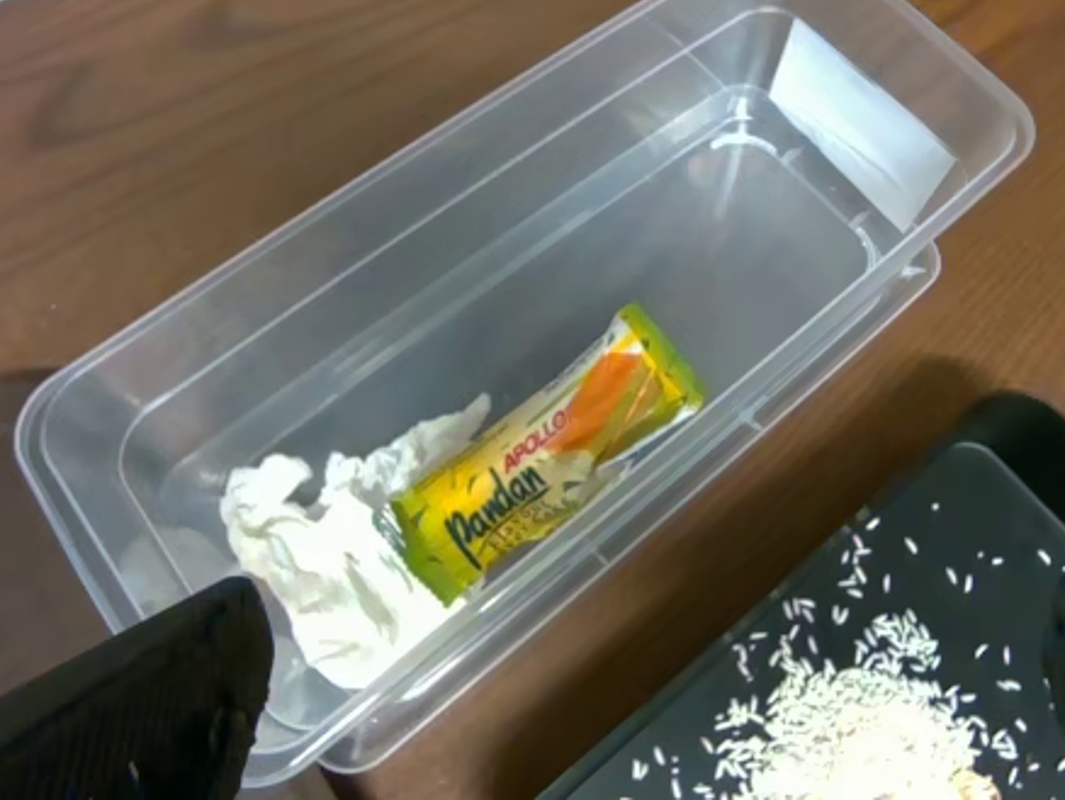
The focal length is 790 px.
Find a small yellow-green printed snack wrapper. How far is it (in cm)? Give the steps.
Location: (511, 487)
Opposite edges: (411, 565), (672, 351)
Apparent size = √((672 − 411)² + (565 − 351)²) = 338 px
Physical size ≈ 13.0 cm
Distance from the camera = focal length × physical size / apparent size = 790 × 13.0 / 338 = 30.4 cm
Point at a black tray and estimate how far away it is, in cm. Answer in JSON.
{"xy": [1015, 509], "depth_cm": 32.3}
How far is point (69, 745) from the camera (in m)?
0.064
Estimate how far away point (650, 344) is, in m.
0.328
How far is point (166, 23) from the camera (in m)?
0.405
